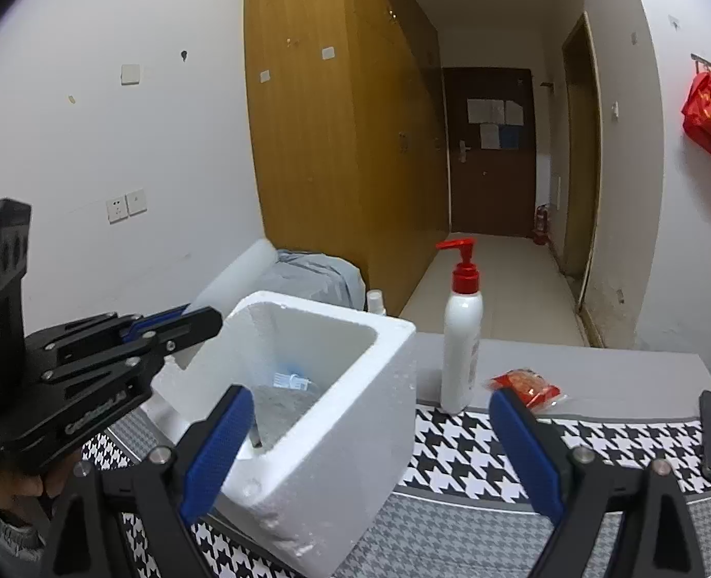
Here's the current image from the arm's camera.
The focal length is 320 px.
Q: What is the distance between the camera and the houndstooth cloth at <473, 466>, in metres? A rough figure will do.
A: 0.27 metres
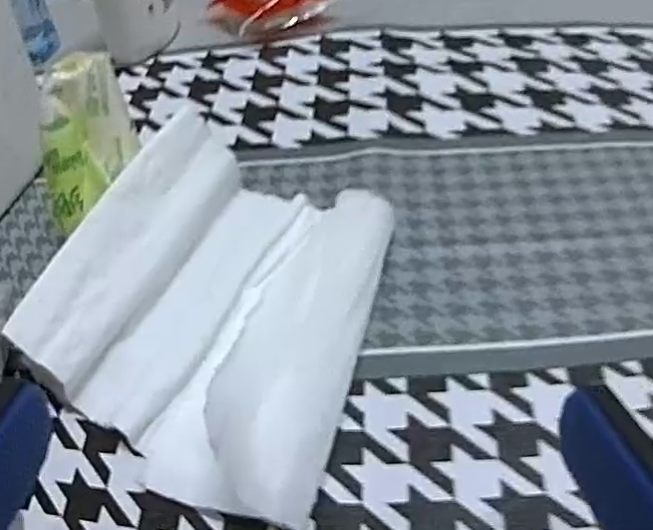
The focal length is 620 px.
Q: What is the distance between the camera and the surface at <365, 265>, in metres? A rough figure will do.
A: 0.20 metres
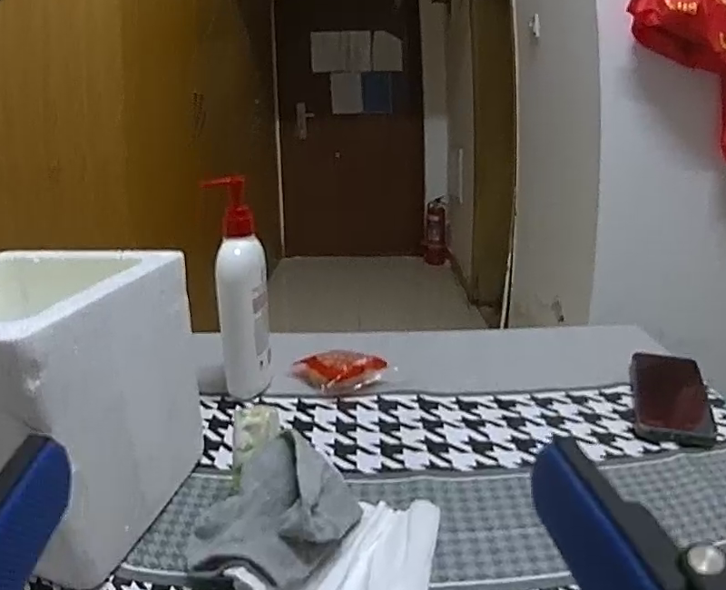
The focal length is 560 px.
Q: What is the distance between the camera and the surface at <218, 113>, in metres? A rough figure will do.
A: 2.38 metres
